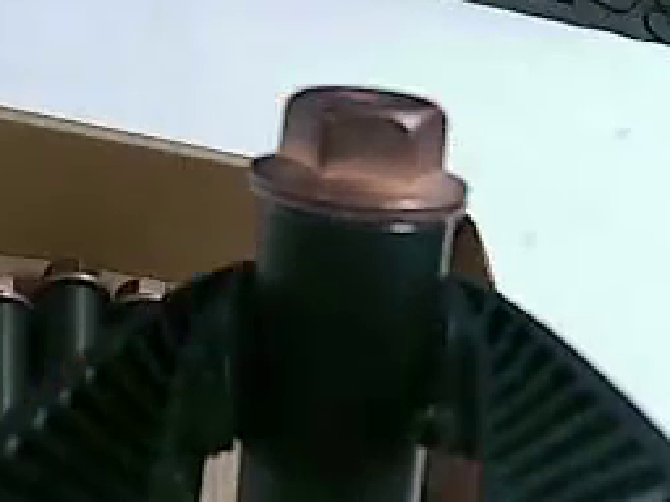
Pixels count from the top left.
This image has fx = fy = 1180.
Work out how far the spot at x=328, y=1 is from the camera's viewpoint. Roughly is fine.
Somewhere near 18 inches.

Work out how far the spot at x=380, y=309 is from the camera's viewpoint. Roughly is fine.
Somewhere near 5 inches.

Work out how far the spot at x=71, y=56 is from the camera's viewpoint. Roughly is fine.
Somewhere near 15 inches.

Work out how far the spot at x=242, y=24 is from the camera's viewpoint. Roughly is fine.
Somewhere near 17 inches.

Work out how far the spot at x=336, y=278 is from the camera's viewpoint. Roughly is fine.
Somewhere near 5 inches.

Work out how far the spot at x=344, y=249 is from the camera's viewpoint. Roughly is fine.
Somewhere near 5 inches.

